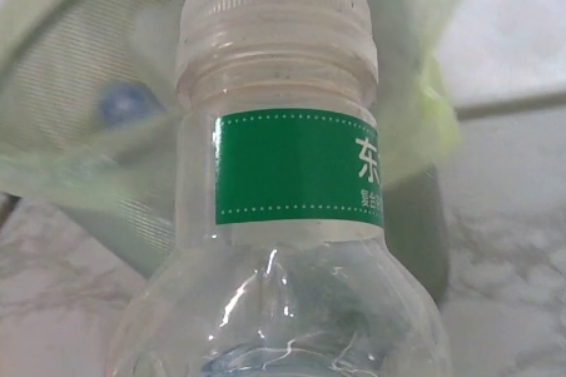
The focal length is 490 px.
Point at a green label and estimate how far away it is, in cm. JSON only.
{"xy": [289, 163], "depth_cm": 7.9}
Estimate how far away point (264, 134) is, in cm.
8.1
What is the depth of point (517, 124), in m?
0.481
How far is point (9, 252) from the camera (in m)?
0.724
